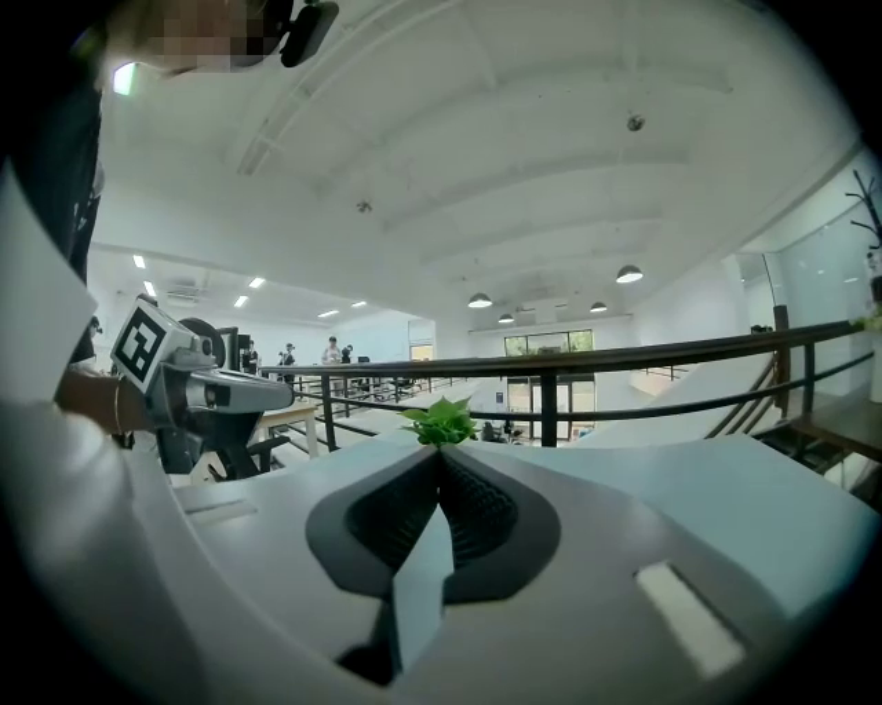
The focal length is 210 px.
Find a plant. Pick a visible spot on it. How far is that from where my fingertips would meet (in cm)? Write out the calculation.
Where the fingertips would meet: pixel (428, 443), depth ≈ 10.7 cm
Plant: pixel (443, 422), depth ≈ 42.5 cm
Forward = object depth − fingertip depth = 42.5 − 10.7 = 31.8 cm
Right of the fingertips ≈ 1.0 cm
Down from the fingertips ≈ 10.9 cm
Distance = √(forward² + right² + down²) = √(31.8² + 1.0² + 10.9²) = 33.6 cm
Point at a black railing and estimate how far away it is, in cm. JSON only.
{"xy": [551, 371], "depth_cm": 70.7}
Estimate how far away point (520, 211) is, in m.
3.440
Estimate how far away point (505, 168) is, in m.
2.520
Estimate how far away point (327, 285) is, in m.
3.158
